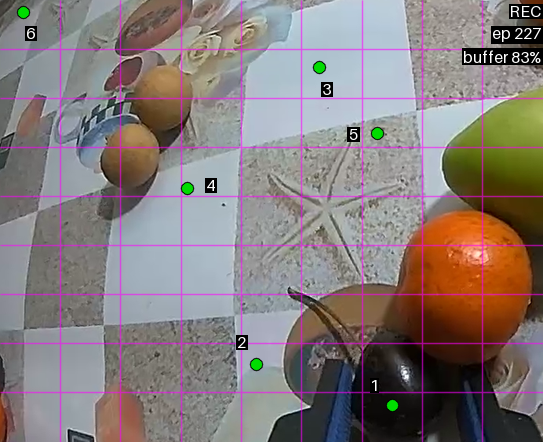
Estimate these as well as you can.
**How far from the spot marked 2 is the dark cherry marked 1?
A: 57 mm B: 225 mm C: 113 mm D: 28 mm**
A

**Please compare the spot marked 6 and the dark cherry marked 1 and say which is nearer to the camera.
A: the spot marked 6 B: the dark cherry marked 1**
B

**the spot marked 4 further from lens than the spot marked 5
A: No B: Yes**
B

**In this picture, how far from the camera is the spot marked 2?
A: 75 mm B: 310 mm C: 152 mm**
C

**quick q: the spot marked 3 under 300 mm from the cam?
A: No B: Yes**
B

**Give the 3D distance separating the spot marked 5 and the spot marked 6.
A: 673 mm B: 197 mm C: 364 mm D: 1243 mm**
C

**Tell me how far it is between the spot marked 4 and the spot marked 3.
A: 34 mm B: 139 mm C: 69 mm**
C

